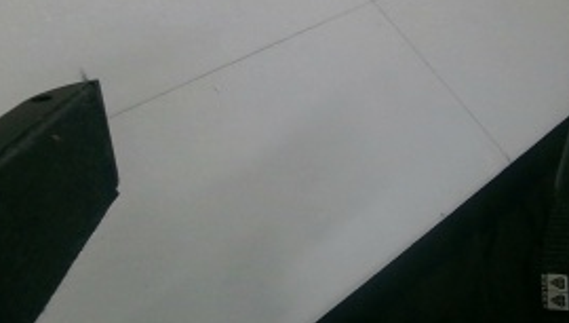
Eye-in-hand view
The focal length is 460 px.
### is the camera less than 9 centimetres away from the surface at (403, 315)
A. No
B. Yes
A.

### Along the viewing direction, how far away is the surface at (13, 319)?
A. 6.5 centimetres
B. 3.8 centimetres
A.

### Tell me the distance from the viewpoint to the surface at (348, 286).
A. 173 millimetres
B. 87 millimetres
A.

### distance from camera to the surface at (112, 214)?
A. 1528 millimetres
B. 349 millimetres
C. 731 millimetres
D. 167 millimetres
D.

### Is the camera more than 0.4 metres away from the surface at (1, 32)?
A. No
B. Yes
A.

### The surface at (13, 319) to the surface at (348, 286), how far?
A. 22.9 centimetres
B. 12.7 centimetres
B.

